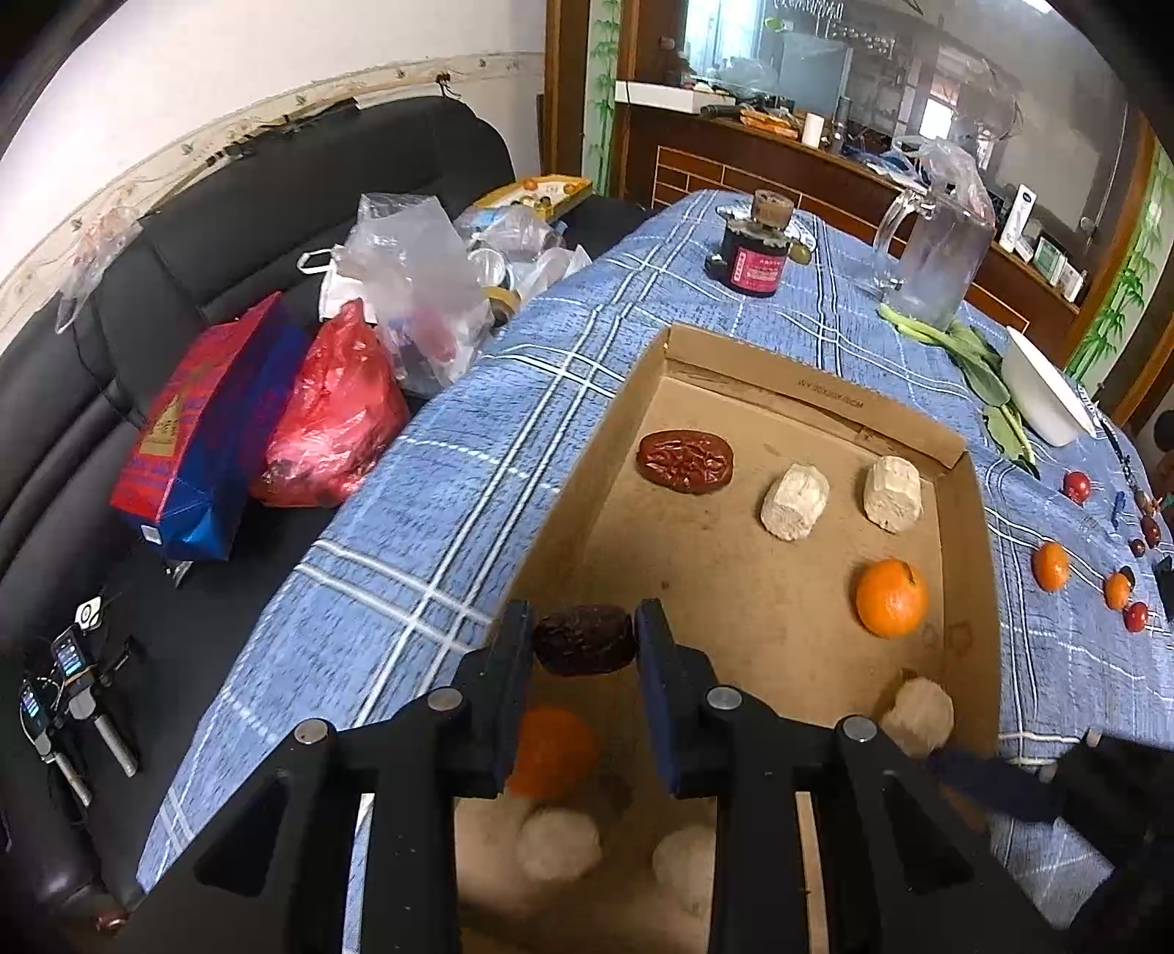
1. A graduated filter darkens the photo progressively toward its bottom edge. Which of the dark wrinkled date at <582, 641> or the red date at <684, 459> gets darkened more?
the dark wrinkled date
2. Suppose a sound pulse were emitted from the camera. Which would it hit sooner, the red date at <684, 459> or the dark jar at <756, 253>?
the red date
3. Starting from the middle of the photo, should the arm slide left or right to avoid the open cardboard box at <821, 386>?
left
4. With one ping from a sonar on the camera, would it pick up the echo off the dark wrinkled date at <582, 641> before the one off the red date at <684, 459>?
yes
